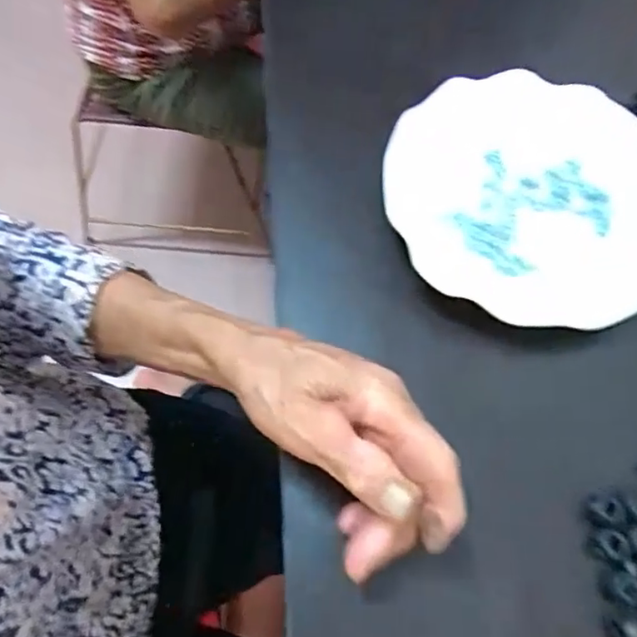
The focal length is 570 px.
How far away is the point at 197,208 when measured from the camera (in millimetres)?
1011

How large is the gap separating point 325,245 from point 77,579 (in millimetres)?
735

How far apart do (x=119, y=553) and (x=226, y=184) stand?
674mm

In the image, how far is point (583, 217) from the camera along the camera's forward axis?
14.61 inches

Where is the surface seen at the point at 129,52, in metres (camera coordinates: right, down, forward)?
(-0.256, -0.361, 0.759)

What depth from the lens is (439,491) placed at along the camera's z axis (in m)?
0.261

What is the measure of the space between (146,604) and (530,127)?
408 millimetres

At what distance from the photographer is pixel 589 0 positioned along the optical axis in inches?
20.50

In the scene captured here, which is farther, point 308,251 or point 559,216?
point 308,251

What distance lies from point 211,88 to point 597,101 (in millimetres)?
577

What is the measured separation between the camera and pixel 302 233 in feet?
3.344

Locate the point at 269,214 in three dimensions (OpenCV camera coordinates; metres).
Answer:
(-0.087, -0.184, 1.003)

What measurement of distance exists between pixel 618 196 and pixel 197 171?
705 millimetres

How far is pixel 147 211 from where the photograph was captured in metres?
1.028

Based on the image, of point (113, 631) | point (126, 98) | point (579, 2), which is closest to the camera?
point (113, 631)

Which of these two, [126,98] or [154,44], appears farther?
[126,98]

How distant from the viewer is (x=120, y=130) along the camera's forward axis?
89.0 cm

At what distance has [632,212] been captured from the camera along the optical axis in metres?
0.371

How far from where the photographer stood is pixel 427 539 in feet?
0.868

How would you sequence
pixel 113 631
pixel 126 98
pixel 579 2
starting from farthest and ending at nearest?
1. pixel 126 98
2. pixel 579 2
3. pixel 113 631

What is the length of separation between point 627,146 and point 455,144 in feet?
0.379

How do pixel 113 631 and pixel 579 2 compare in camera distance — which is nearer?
pixel 113 631

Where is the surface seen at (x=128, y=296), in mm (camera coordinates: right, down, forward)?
(-109, -13, 330)
